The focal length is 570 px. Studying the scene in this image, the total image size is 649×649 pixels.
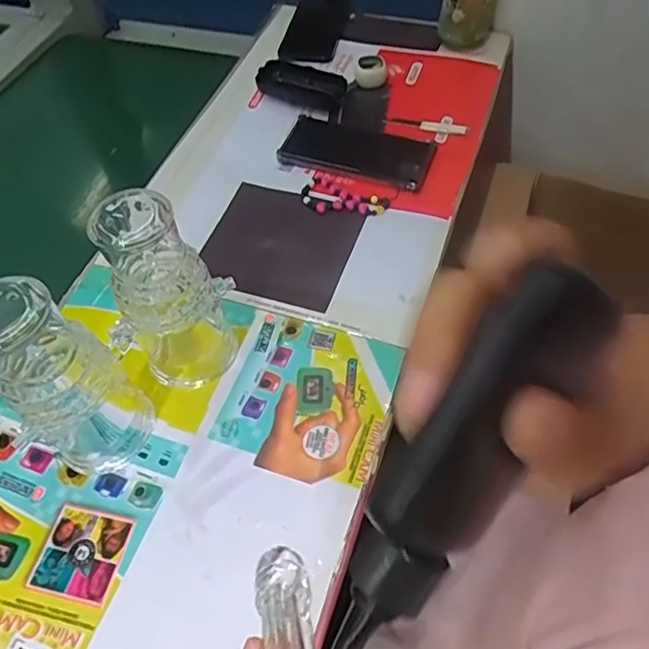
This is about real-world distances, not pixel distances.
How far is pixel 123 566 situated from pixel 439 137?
21.12 inches

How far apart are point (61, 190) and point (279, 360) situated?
2.047 ft

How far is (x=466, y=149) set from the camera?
63.9cm

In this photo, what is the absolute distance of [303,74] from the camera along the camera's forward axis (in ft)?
2.306

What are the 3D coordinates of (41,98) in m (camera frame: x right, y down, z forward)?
(-0.425, -0.338, 0.851)

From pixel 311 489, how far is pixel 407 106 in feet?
1.528

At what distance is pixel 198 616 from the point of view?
391mm

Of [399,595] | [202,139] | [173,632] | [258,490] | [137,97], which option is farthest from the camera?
[137,97]

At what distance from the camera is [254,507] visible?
1.412 feet

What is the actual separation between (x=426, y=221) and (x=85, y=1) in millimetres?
696

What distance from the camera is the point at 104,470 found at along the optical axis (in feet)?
1.491

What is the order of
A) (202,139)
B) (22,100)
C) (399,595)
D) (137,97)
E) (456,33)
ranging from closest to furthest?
(399,595)
(202,139)
(456,33)
(22,100)
(137,97)

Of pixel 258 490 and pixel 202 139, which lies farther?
pixel 202 139

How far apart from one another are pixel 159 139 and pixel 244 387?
0.706 m

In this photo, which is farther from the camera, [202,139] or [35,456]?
[202,139]

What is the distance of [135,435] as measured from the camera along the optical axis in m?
0.470

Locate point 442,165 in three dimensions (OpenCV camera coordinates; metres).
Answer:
(0.131, -0.177, 0.632)

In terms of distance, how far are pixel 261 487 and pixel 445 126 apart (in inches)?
17.95

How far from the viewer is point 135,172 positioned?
977mm

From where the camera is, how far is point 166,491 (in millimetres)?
442

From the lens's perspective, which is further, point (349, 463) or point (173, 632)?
point (349, 463)

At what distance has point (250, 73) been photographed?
0.692 m

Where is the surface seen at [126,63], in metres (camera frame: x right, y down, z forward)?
(-0.338, -0.445, 0.968)
